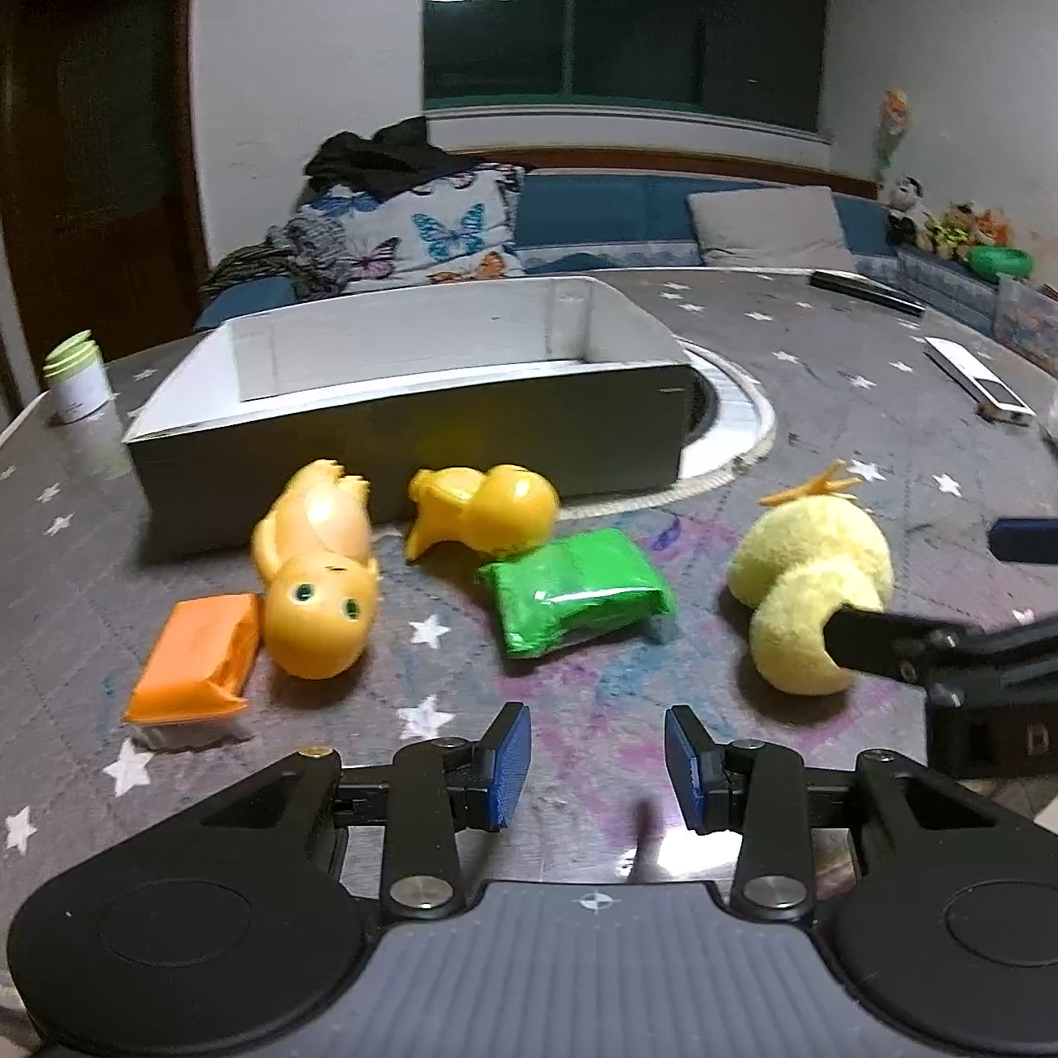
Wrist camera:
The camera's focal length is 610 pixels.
Would a hand coming straight in from the left edge of the frame pass the green packet @ (587, 585)'s horizontal position before reaching the plush chick @ (814, 555)'s?
A. no
B. yes
B
If I flick the plush chick @ (814, 555) sideways toward whichever left-or-right border of the image is farthest, does it go left or right?
A. left
B. right
A
